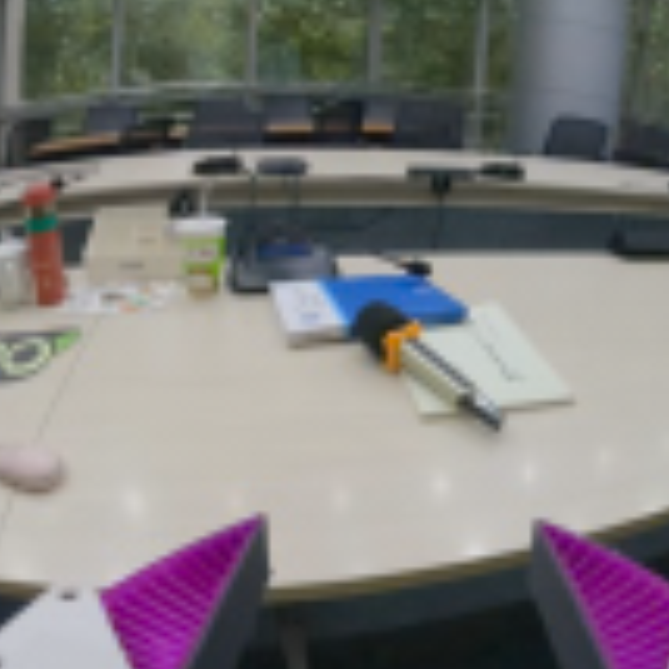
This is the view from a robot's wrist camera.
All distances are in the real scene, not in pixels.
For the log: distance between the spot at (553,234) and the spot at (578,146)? 1.21 m.
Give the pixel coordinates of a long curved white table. (640,428)
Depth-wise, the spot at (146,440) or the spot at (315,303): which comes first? The spot at (146,440).
